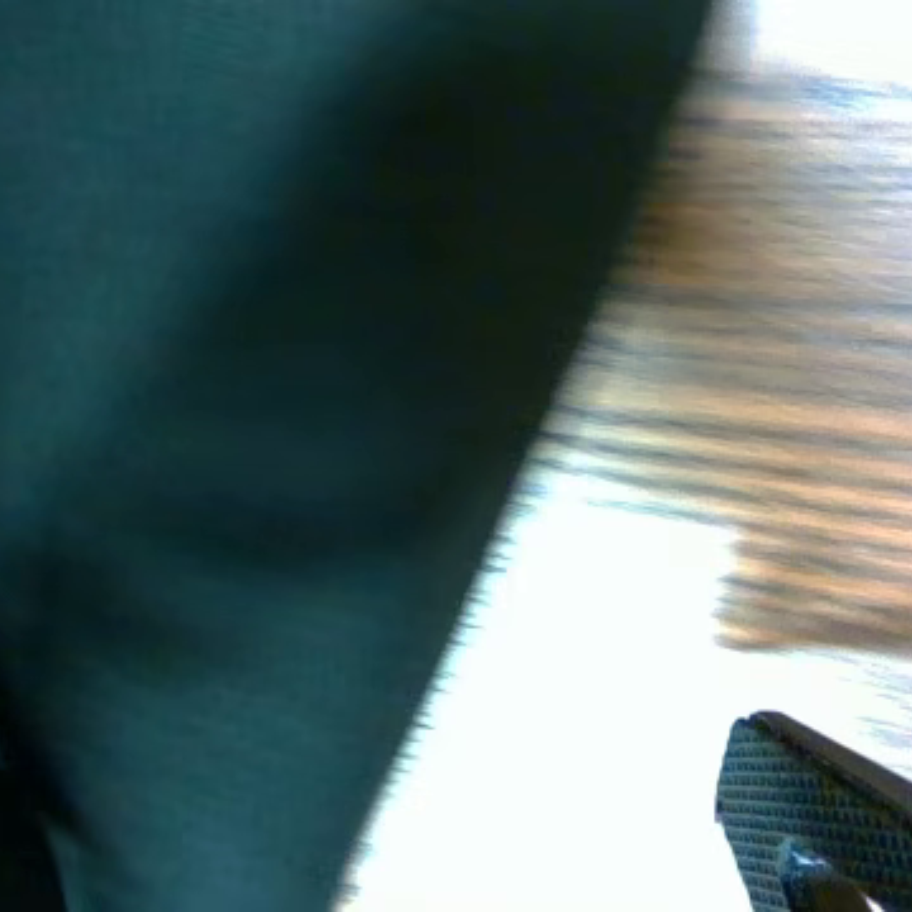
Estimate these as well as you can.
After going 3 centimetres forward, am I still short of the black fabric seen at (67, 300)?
Yes
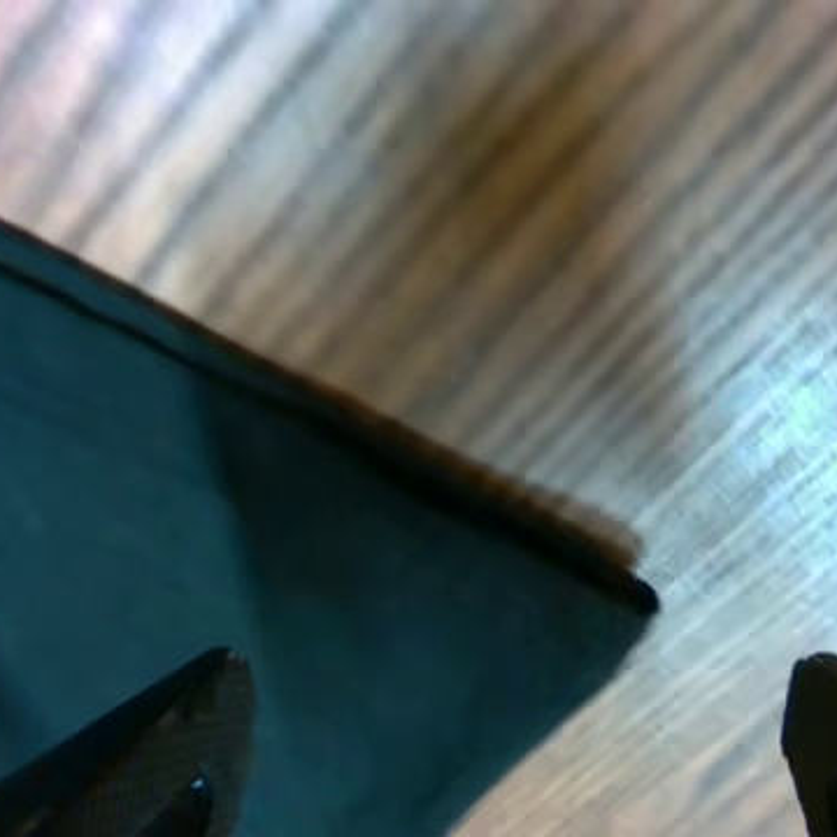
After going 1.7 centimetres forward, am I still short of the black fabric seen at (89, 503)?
Yes
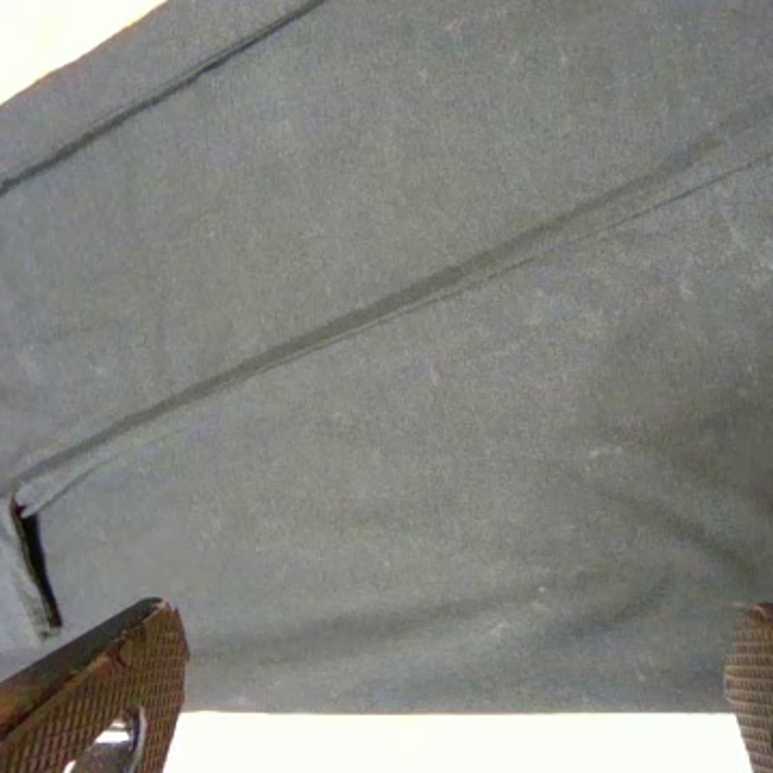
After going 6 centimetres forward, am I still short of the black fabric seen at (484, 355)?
Yes
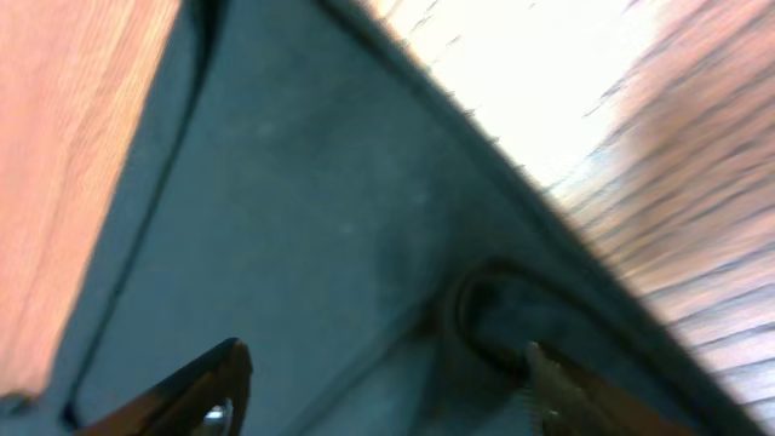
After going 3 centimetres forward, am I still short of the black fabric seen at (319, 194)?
Yes
